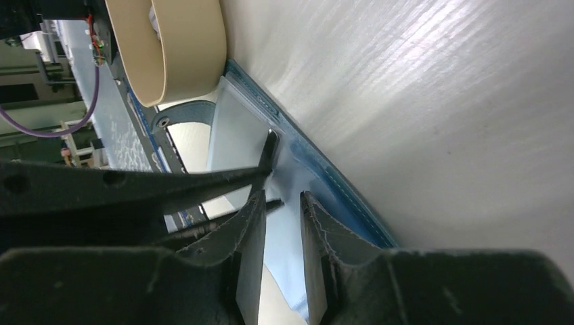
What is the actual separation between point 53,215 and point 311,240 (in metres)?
0.099

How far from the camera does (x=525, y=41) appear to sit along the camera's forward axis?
0.076m

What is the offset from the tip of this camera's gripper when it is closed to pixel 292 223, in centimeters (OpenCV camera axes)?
(0.5, 1.8, 1.8)

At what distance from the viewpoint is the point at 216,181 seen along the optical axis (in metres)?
0.152

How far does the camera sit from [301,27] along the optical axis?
134mm

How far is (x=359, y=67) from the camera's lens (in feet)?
0.381

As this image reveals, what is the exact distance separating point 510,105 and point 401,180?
0.044 meters

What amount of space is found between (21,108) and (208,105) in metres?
5.532

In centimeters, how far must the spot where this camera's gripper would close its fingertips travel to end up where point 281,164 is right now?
2.1

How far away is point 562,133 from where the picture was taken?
75 millimetres

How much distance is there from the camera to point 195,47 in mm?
165

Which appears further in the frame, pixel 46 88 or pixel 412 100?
pixel 46 88

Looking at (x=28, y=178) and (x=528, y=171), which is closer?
(x=528, y=171)

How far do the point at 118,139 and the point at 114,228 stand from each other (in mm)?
507

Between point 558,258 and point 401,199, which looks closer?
point 558,258

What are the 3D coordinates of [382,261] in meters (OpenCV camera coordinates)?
(0.012, 0.012, 0.035)

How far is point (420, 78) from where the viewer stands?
9.9 cm

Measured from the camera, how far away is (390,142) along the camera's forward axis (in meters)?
0.115

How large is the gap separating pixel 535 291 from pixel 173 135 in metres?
0.328

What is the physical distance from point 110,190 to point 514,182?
0.491 ft

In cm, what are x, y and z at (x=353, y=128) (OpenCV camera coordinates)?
(3.0, -1.5, 12.7)

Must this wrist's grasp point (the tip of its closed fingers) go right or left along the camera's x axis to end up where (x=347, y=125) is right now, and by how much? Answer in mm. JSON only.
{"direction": "right", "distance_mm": 29}

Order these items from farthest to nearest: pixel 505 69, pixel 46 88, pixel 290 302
pixel 46 88
pixel 290 302
pixel 505 69

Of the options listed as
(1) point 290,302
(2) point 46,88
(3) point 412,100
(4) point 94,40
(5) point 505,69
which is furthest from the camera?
(2) point 46,88

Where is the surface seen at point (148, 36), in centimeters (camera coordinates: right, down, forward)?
(-10.7, -10.0, 22.8)

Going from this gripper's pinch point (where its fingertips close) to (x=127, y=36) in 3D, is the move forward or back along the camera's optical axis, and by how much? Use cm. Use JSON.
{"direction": "forward", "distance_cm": 7.1}

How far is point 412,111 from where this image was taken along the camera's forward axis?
0.104 metres
